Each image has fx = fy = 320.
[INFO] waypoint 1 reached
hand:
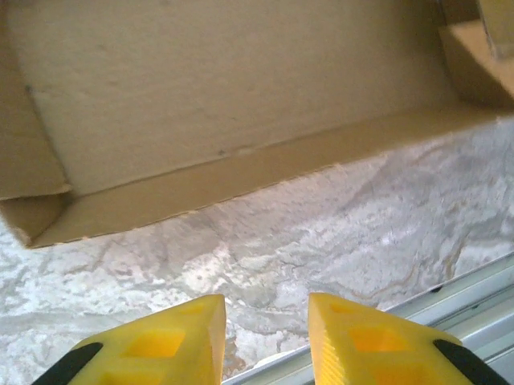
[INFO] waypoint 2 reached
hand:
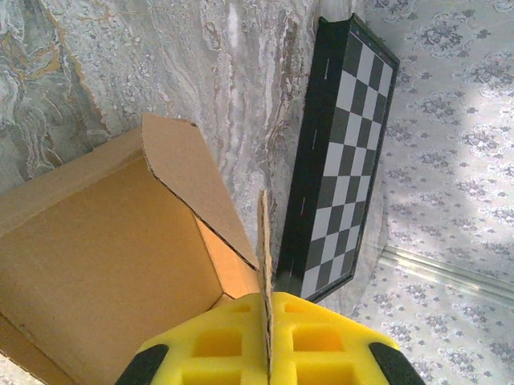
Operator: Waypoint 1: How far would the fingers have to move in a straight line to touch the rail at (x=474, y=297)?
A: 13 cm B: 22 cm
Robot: A
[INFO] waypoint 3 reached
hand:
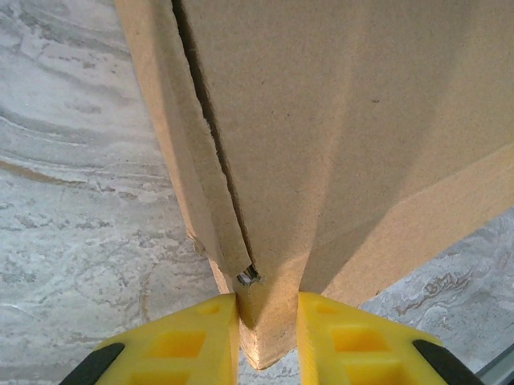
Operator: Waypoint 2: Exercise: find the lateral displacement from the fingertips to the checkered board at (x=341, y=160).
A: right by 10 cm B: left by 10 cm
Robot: A
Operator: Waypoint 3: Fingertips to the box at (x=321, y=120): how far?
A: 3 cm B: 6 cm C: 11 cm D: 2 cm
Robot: B
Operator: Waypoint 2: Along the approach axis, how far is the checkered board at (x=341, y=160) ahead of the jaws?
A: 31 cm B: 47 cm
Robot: A
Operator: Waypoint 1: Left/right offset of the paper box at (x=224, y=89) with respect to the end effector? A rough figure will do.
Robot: left by 2 cm
